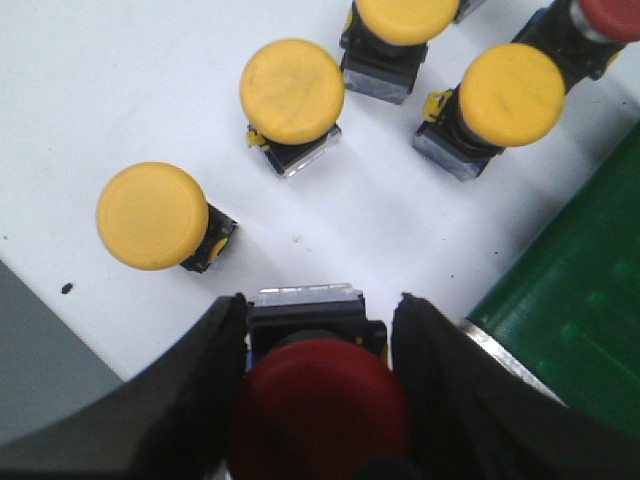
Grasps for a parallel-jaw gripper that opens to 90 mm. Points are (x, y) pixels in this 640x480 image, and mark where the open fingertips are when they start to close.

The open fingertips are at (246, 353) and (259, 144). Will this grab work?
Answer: No

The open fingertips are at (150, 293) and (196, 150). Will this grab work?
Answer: Yes

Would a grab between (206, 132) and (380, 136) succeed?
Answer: Yes

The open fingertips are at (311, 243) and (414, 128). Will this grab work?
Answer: No

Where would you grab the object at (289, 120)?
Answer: [[222, 118], [364, 110]]

